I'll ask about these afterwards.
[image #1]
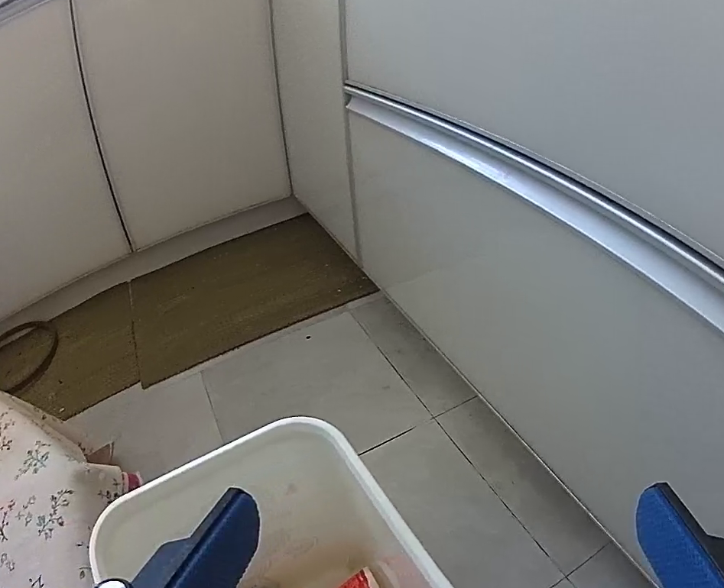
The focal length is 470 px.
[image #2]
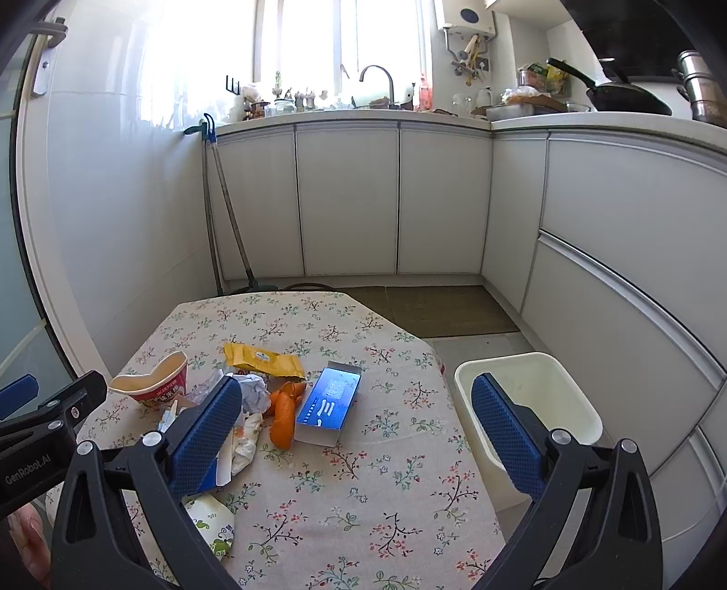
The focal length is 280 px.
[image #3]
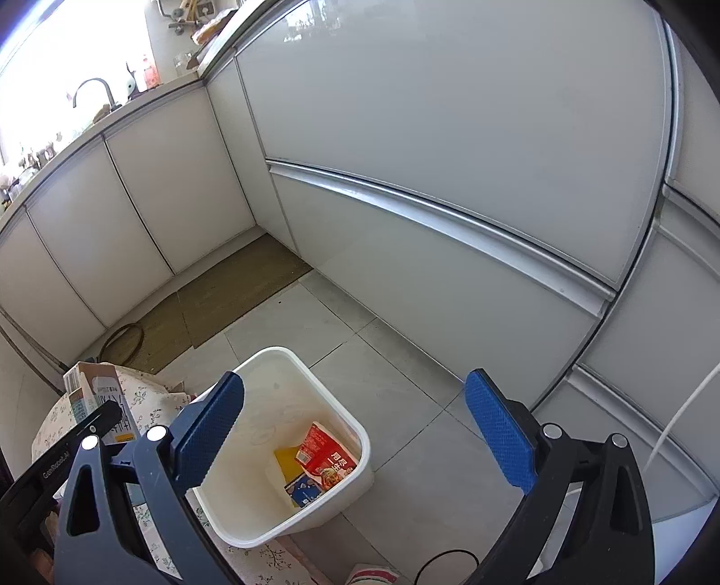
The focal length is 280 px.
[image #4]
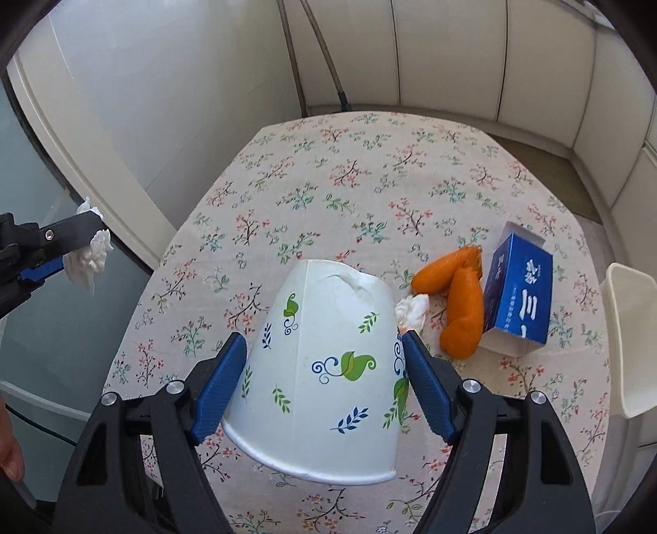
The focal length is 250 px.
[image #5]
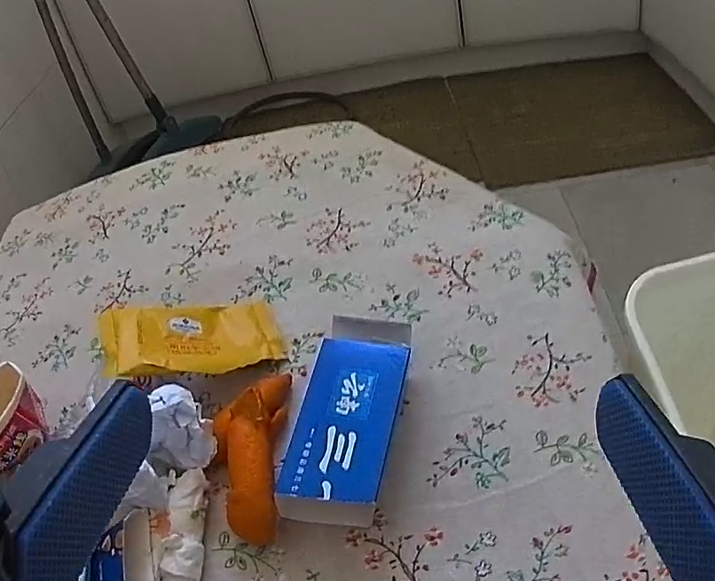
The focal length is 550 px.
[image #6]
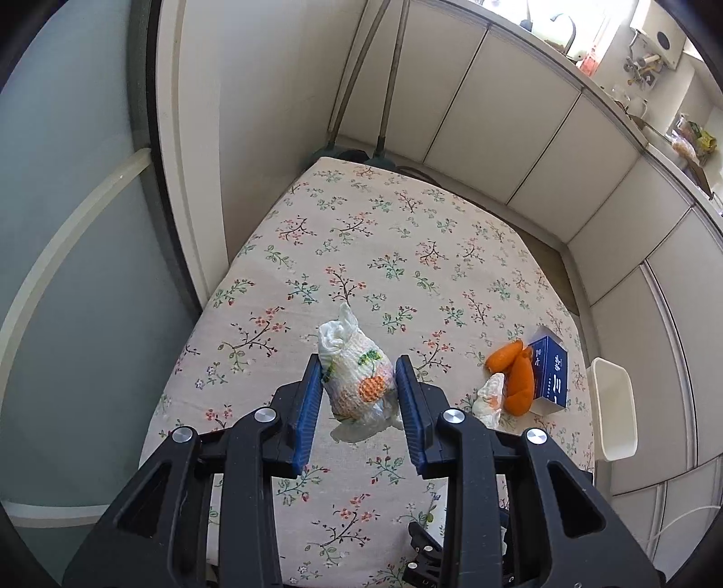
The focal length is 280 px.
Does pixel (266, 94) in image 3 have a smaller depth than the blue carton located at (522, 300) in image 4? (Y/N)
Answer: N
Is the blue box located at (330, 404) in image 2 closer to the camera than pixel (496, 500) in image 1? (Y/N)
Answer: Y
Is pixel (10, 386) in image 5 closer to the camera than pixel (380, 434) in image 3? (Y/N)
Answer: Y
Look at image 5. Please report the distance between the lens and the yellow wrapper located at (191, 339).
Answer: 37.4 cm
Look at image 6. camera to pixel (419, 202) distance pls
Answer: 48.1 cm
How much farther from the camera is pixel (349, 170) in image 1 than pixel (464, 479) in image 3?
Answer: 31.6 cm
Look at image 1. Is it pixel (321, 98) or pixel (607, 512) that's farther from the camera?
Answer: pixel (321, 98)
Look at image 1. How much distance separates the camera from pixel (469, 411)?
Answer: 67.3 cm
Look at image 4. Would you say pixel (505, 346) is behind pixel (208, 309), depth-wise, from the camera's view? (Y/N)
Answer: N
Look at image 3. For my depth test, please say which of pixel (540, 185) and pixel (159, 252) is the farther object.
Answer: pixel (159, 252)
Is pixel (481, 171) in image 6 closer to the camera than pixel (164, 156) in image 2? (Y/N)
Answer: N
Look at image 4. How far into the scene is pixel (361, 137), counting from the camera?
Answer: 37.2 cm
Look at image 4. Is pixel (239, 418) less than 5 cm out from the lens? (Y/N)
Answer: N
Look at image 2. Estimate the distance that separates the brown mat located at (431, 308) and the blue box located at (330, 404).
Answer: 87.2 cm
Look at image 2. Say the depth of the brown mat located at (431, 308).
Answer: 114.6 cm
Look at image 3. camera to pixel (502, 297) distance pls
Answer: 29.3 cm
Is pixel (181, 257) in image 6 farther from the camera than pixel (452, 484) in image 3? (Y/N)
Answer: N
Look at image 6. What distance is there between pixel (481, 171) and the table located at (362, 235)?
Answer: 84.7 cm
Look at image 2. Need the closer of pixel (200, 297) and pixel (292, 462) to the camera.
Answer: pixel (292, 462)
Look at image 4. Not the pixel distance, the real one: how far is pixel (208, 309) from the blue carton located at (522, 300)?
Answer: 31.6 cm
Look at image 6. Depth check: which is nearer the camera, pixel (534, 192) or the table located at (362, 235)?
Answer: the table located at (362, 235)
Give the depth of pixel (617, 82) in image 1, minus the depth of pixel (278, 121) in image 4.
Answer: -51.0 cm
